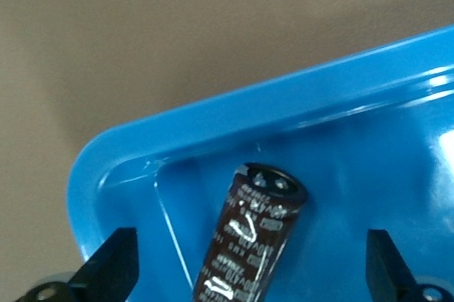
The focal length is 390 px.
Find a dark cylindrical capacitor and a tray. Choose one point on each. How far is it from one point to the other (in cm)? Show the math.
Dark cylindrical capacitor: pixel (248, 245), depth ≈ 14.2 cm
Tray: pixel (354, 74), depth ≈ 12.2 cm
Difference across the image ≈ 7.1 cm
Depth difference = 14.2 − 12.2 = 2.0 cm
Total distance = √(difference across the image² + depth difference²) = √(7.1² + 2.0²) = 7.4 cm
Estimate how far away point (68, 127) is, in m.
0.185
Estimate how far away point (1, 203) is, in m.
0.201
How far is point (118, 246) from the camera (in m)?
0.134
